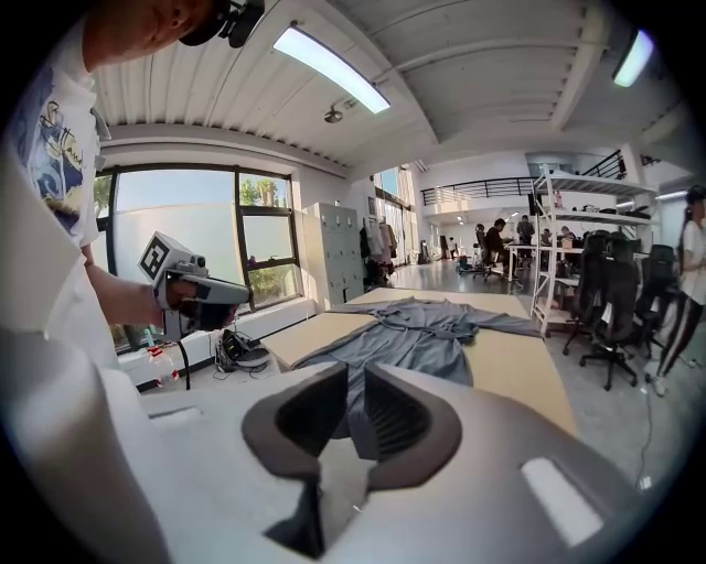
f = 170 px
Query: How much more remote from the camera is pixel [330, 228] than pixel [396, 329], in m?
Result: Roughly 1.79 m
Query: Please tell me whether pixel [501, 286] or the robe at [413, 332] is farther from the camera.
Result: Pixel [501, 286]
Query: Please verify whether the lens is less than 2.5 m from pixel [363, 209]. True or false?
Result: False
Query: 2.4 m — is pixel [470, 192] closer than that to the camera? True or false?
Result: False
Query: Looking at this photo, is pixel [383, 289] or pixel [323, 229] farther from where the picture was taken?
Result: Pixel [323, 229]
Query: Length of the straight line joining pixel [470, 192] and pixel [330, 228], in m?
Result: Roughly 6.47 m
